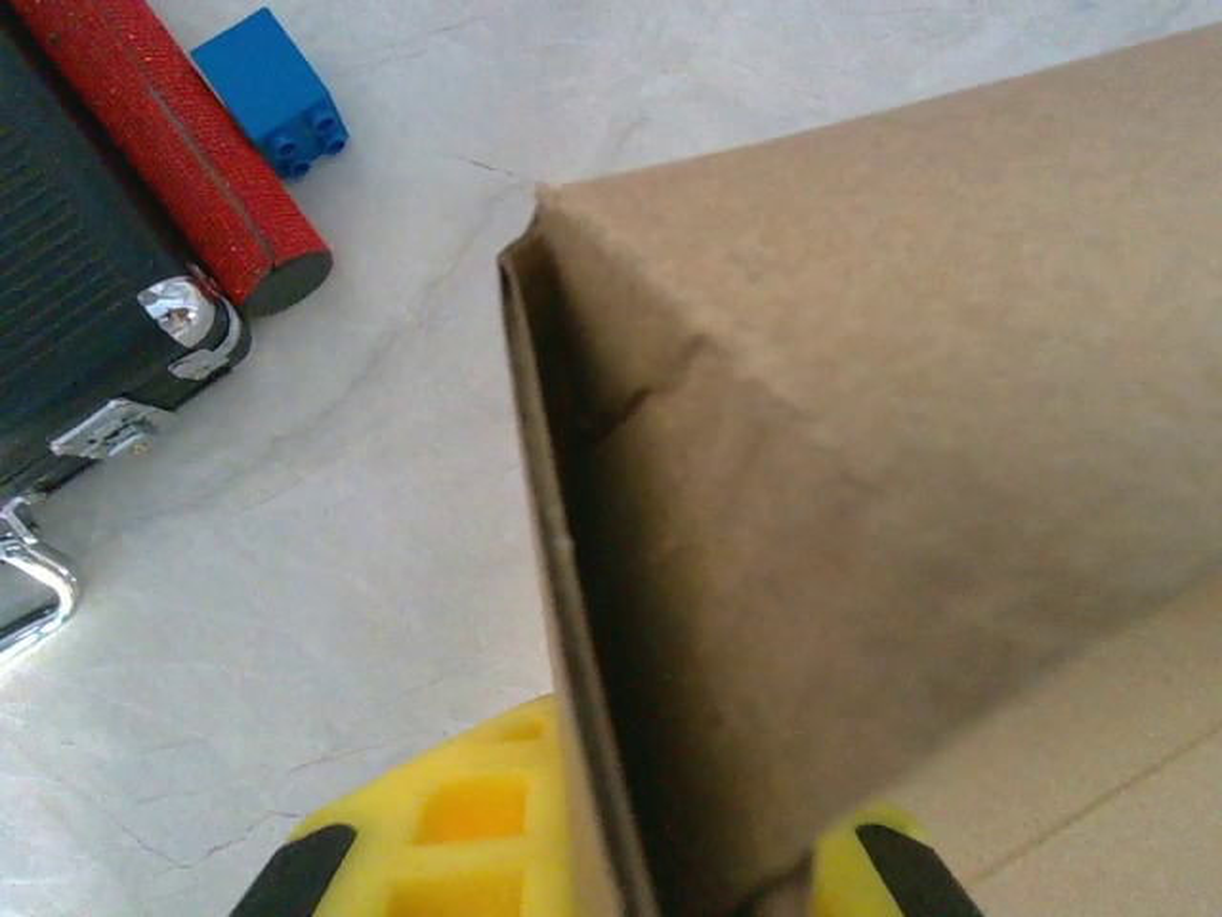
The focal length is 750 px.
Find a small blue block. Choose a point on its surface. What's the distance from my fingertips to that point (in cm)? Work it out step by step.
Where the fingertips would meet: at (606, 744), depth ~ 9.3 cm
Small blue block: at (277, 86), depth ~ 25.9 cm
Forward = object depth - fingertip depth = 25.9 - 9.3 = 16.6 cm
Right of the fingertips ~ -11.3 cm
Down from the fingertips ~ -16.5 cm
Straight-line distance = sqrt(forward**2 + right**2 + down**2) = sqrt(16.6**2 + (-11.3)**2 + (-16.5)**2) = 26.0 cm
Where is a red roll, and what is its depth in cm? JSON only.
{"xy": [193, 153], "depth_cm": 24.7}
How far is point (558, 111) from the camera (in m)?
0.30
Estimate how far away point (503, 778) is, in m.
0.07
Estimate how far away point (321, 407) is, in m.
0.28
